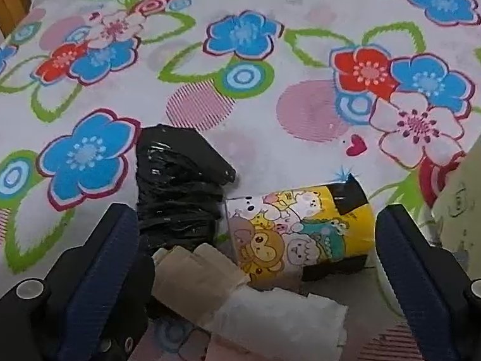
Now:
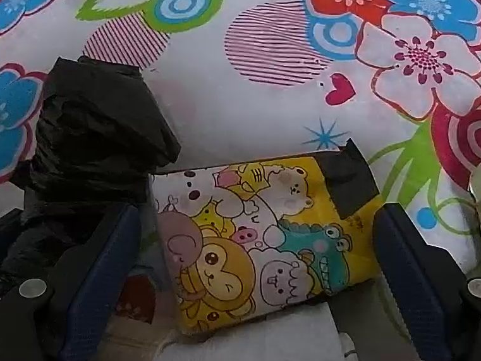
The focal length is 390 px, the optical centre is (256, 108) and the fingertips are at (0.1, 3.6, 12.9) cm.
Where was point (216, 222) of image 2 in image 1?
[263, 222]
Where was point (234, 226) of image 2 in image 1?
[274, 224]
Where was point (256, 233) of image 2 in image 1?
[287, 226]
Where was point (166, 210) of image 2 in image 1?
[234, 216]
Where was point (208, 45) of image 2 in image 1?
[264, 110]
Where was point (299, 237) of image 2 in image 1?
[313, 226]
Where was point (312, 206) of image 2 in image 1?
[323, 211]
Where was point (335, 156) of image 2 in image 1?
[343, 186]
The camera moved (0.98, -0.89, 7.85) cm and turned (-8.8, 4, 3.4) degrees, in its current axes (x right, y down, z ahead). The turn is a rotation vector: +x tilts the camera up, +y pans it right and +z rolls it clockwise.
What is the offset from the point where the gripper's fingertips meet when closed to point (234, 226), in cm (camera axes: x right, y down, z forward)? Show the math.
Match in image 1: (274, 224)
Lens distortion: small
Corrected for the turn = (274, 224) rotated by (8.8, -4, -3.4) degrees = (251, 161)
Shift in y = 161 - 226 = -65 px
Pixels from centre = 161 - 108 = 53 px
Depth = (focal length × move down - pixels from centre × move ahead) / shift = (390 × (-0.89) - 53 × 7.85) / (-65) = (-347.1 - 416.05) / (-65) = -763.15 / (-65) = 11.7 cm
Right of the camera ≈ -0.7 cm
Down from the camera ≈ 3.7 cm
Offset = (right, down, depth) - fingertips = (-0.7, 3.7, 11.7) - (0.1, 3.6, 12.9) = (-0.8, 0.1, -1.2) cm
Between the fingers? yes
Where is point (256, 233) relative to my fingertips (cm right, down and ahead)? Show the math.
Match in image 1: (287, 226)
Lens distortion: small
Corrected for the turn = (287, 226) rotated by (8.8, -4, -3.4) degrees = (264, 162)
Shift in y = 162 - 233 = -71 px
Pixels from centre = 162 - 108 = 54 px
Depth = (focal length × move down - pixels from centre × move ahead) / shift = (390 × (-0.89) - 54 × 7.85) / (-71) = (-347.1 - 423.9) / (-71) = -771 / (-71) = 10.9 cm
Right of the camera = (x - centre x) × depth / focal length = (256 - 256) × 10.9 / 390 = 0.0 cm
Down from the camera = (y - centre y) × depth / focal length = (233 - 108) × 10.9 / 390 = 3.5 cm
Offset = (right, down, depth) - fingertips = (0.0, 3.5, 10.9) - (0.1, 3.6, 12.9) = (-0.1, -0.1, -2.0) cm
Between the fingers? yes
